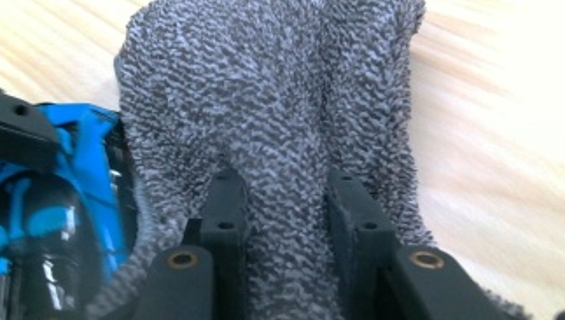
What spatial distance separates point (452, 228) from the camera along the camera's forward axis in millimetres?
115

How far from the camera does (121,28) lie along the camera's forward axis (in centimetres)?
15.9

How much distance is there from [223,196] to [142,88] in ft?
0.132

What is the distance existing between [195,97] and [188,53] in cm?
1.2

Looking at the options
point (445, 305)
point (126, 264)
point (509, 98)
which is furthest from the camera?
point (509, 98)

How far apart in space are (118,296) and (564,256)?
0.382ft

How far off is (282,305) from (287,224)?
0.60 inches

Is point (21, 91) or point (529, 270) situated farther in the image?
point (21, 91)

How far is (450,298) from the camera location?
0.185ft

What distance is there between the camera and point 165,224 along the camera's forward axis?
8.2cm

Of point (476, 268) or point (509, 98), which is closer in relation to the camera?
point (476, 268)

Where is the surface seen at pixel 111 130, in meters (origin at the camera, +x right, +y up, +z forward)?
(-0.049, 0.009, 0.105)

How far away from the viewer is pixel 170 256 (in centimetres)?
6.5

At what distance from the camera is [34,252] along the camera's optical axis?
0.289 feet

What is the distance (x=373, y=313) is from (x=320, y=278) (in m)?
0.011

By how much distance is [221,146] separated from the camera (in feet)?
0.279

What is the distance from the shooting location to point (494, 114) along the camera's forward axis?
5.17 inches

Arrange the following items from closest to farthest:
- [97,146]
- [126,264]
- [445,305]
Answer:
[445,305] < [126,264] < [97,146]

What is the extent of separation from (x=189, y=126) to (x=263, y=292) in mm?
42

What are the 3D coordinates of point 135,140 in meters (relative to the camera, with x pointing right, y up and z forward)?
(-0.037, 0.005, 0.093)

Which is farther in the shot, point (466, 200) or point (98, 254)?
point (466, 200)

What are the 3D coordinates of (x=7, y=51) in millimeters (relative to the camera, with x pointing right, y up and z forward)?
(-121, 48, 158)

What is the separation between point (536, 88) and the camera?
135 mm
